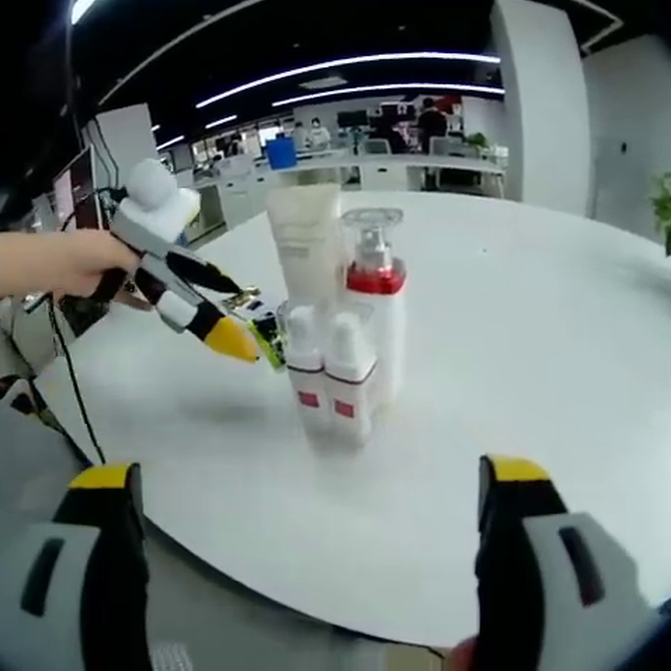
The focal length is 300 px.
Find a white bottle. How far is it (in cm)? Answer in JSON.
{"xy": [350, 358], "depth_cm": 17.3}
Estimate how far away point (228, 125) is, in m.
4.40
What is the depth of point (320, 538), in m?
0.17
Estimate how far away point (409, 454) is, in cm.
21.0
